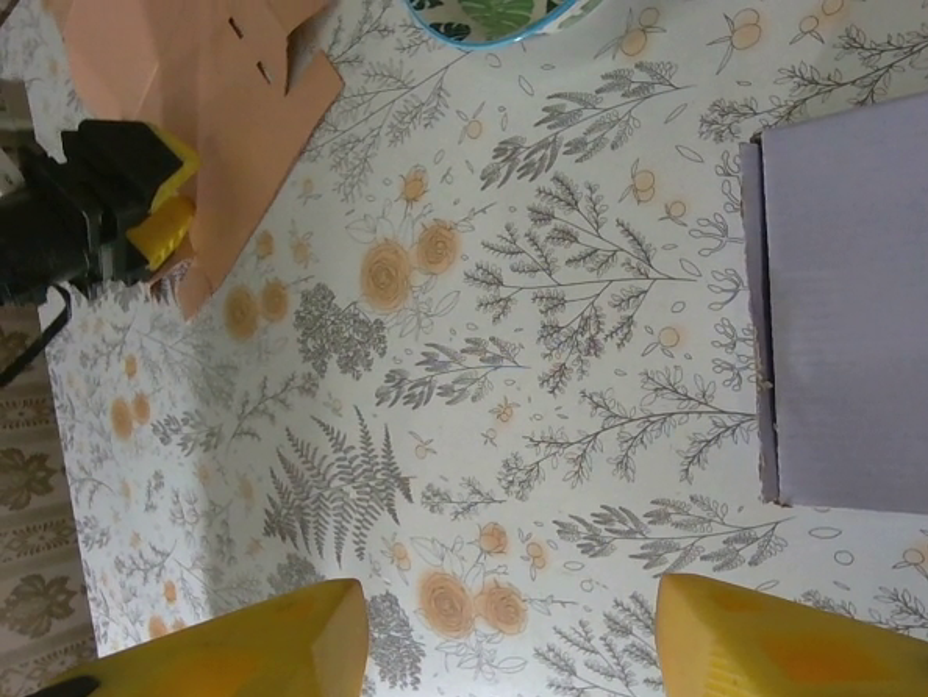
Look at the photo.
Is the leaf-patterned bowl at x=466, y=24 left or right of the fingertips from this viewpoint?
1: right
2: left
2
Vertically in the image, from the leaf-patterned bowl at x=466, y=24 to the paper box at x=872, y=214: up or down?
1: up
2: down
2
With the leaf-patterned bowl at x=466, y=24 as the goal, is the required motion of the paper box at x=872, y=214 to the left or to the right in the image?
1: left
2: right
1
